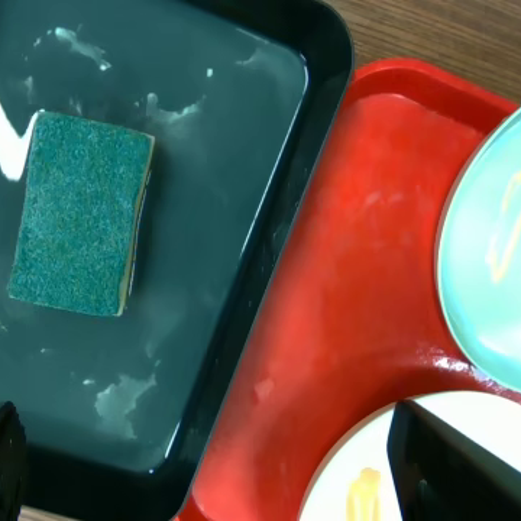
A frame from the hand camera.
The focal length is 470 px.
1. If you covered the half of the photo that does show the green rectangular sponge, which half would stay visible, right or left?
right
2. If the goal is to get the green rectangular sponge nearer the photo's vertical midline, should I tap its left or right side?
left
